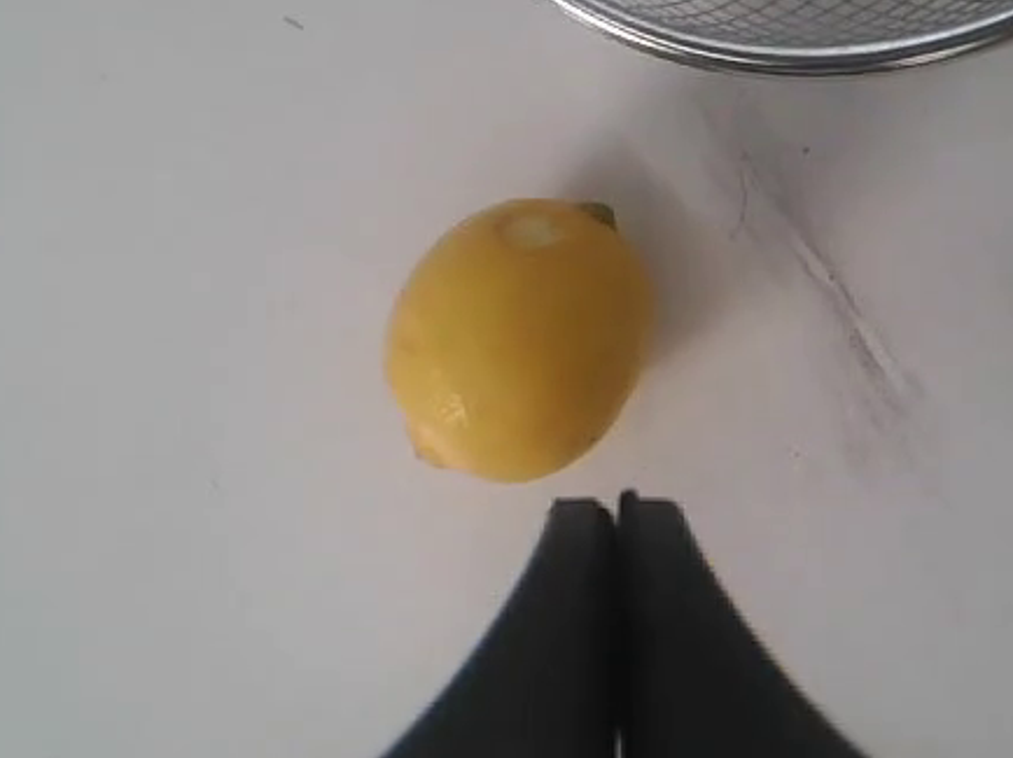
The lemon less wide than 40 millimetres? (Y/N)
N
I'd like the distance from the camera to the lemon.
approx. 236 millimetres
